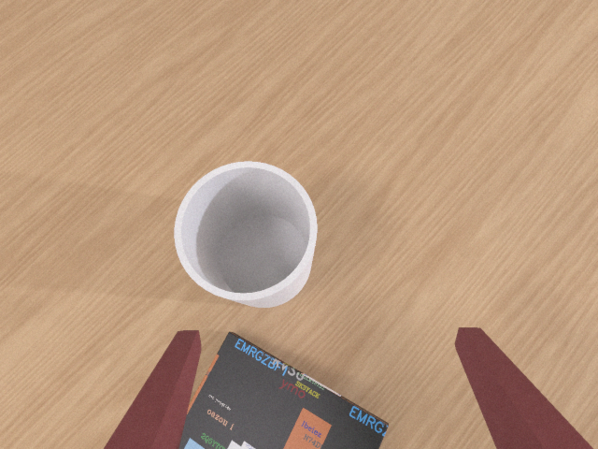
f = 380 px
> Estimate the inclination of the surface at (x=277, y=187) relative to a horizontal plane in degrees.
90°
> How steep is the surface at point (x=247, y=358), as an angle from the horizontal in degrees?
12°
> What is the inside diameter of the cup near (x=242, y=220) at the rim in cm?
4.7 centimeters
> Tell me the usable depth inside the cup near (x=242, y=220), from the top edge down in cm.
6.4 centimeters
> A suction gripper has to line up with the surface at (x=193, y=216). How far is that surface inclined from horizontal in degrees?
90°
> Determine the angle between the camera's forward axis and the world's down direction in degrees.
15°
